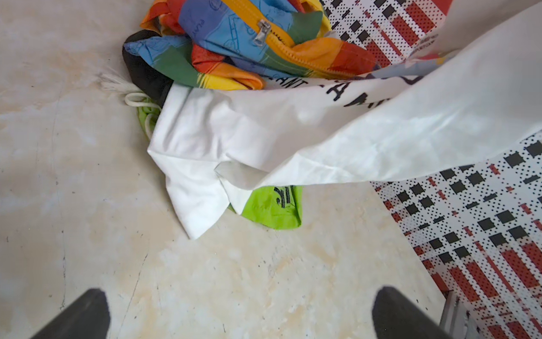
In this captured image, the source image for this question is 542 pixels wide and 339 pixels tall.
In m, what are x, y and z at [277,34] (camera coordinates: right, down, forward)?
(0.006, -0.138, 0.306)

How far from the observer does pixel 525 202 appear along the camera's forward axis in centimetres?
59.5

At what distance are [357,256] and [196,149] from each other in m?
0.349

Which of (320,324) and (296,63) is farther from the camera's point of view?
(320,324)

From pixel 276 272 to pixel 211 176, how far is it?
0.483 ft

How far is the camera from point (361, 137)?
0.685 ft

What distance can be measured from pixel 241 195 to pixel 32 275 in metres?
0.208

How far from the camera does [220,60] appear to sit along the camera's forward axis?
0.293 metres

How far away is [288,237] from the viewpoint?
420 millimetres

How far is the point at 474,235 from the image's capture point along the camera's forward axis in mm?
649

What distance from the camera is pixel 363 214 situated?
23.63 inches

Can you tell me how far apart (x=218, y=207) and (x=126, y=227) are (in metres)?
0.099

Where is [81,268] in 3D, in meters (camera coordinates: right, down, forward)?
(-0.157, 0.076, 0.229)

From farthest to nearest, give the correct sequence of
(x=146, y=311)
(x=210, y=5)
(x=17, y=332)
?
(x=210, y=5) → (x=146, y=311) → (x=17, y=332)

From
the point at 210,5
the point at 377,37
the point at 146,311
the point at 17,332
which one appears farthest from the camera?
the point at 377,37

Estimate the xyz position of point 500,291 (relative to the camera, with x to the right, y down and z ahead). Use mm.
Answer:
(445, 220, 645)

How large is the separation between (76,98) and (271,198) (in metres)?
0.268

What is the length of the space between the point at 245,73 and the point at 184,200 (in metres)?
0.141

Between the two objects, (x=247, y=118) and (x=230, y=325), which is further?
(x=230, y=325)

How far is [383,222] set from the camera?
640mm

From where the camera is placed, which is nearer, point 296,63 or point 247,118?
point 247,118

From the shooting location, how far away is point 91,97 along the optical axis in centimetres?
30.4

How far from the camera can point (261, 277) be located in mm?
354
